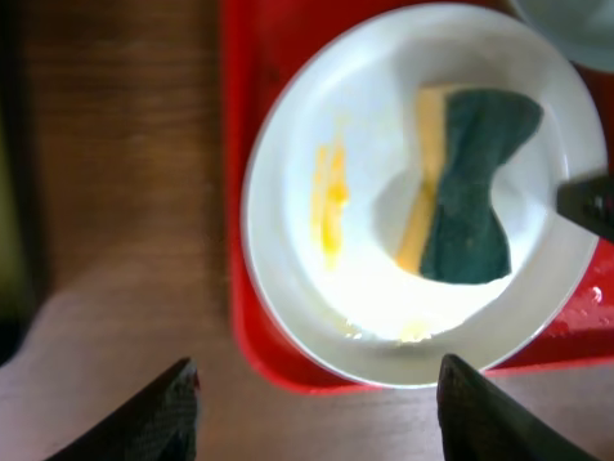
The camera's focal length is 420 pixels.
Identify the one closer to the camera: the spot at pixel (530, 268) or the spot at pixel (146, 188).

the spot at pixel (146, 188)

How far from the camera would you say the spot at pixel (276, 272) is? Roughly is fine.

21 cm

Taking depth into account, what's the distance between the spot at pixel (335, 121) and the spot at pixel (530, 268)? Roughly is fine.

14 cm

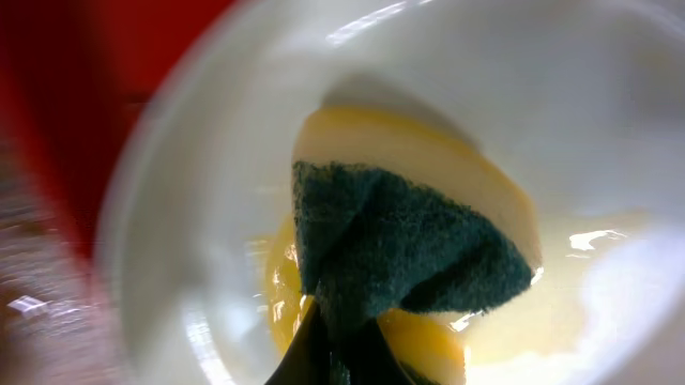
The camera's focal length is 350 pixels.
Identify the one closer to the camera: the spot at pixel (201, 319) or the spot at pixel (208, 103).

the spot at pixel (208, 103)

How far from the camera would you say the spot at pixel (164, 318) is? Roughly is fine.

10 cm

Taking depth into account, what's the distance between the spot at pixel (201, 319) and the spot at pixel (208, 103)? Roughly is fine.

6 cm

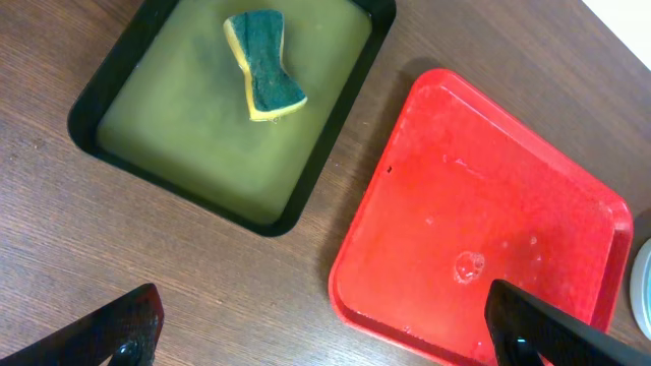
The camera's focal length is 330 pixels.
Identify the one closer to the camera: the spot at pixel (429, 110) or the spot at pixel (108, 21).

the spot at pixel (108, 21)

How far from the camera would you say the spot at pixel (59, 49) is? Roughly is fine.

26 cm

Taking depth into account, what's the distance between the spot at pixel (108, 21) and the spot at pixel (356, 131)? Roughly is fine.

24 cm

